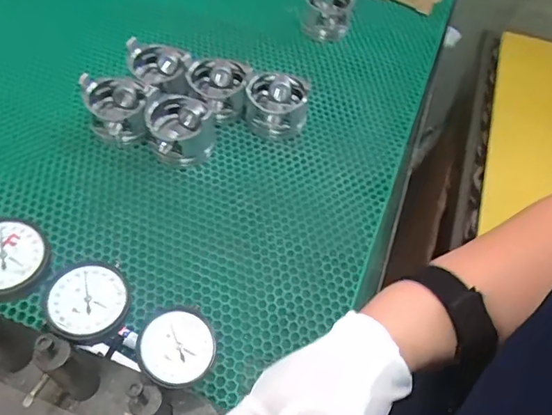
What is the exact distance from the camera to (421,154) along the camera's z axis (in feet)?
7.607

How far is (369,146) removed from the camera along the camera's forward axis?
769 mm

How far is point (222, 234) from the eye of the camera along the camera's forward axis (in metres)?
0.632

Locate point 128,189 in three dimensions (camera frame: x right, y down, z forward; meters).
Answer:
(-0.201, -0.024, 0.666)

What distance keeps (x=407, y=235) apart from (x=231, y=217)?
0.489 meters

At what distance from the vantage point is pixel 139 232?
618 mm

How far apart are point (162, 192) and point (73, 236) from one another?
0.127 m

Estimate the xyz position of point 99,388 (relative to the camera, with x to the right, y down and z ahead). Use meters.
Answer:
(-0.134, 0.137, 0.370)

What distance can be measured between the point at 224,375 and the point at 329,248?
208 mm

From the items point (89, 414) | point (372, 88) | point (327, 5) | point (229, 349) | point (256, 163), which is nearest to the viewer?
point (89, 414)

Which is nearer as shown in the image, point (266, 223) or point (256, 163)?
point (266, 223)

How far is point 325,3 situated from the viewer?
102.3 cm

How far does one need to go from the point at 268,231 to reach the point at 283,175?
110 mm

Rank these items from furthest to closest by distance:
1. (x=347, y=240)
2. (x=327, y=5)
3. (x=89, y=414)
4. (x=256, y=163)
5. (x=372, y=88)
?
(x=327, y=5), (x=372, y=88), (x=256, y=163), (x=347, y=240), (x=89, y=414)

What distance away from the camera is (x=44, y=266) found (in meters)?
0.330

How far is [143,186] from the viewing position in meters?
0.673

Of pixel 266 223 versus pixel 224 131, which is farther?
pixel 224 131

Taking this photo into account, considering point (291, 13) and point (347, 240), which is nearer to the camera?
point (347, 240)

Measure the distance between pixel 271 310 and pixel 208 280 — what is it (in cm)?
8.4

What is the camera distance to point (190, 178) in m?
0.686

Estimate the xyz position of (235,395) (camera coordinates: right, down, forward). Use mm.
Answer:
(-41, 191, 497)

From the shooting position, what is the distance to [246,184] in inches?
27.13

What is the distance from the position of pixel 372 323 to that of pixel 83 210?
0.470 metres
